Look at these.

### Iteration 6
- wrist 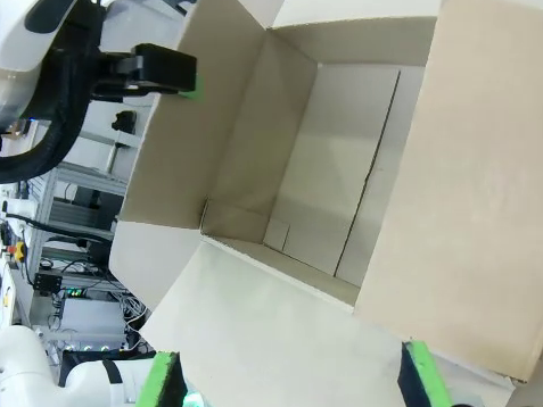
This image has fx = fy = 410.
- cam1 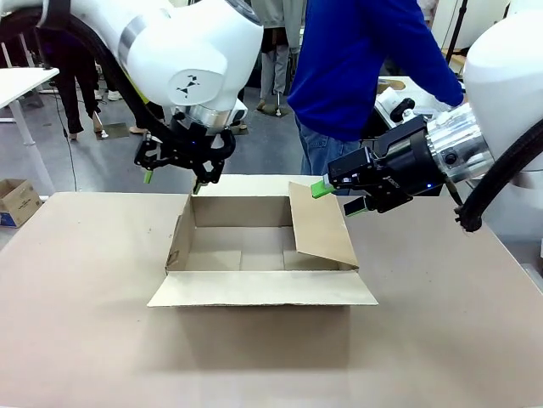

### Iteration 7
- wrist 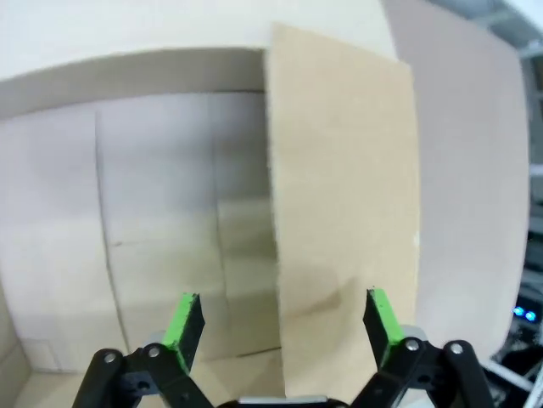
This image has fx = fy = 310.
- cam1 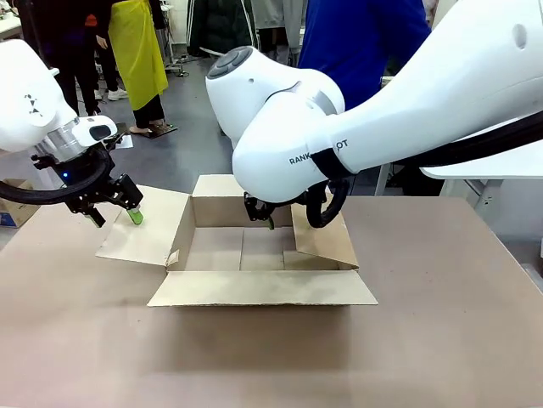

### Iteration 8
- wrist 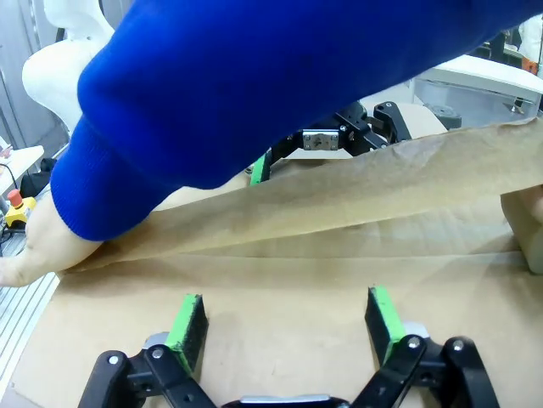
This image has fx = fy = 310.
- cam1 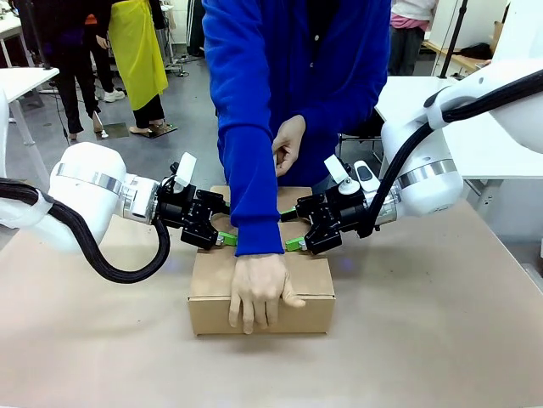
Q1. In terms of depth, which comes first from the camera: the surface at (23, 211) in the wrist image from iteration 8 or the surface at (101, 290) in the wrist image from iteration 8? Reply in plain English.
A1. the surface at (101, 290) in the wrist image from iteration 8

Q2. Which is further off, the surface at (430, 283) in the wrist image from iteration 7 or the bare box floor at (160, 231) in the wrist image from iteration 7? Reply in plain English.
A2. My answer is the surface at (430, 283) in the wrist image from iteration 7.

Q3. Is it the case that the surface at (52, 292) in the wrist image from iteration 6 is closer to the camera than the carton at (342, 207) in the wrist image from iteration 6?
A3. Nope

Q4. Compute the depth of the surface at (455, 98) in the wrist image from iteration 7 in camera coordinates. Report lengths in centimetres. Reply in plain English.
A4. About 33 centimetres.

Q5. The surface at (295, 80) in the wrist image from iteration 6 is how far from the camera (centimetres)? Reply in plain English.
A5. About 49 centimetres from the camera.

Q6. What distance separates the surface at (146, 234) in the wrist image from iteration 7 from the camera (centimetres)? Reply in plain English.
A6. That's 24 centimetres.

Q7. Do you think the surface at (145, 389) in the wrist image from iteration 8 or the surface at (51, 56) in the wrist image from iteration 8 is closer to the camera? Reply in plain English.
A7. The surface at (145, 389) in the wrist image from iteration 8 is nearer.

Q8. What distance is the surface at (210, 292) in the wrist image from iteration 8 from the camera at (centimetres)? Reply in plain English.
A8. It's about 28 centimetres away.

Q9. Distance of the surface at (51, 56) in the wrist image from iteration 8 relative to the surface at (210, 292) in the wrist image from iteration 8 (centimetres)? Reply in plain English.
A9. Roughly 48 centimetres in a straight line.

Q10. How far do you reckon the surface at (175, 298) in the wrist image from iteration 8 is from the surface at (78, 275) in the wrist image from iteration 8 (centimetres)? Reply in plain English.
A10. Straight line: 14 centimetres.

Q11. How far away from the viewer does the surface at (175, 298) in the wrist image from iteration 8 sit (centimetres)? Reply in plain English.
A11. Close to 28 centimetres.

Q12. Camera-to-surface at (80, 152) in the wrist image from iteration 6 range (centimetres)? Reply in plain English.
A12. The depth is 330 centimetres.

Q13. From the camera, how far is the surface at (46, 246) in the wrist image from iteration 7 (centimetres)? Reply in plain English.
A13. It's about 22 centimetres away.

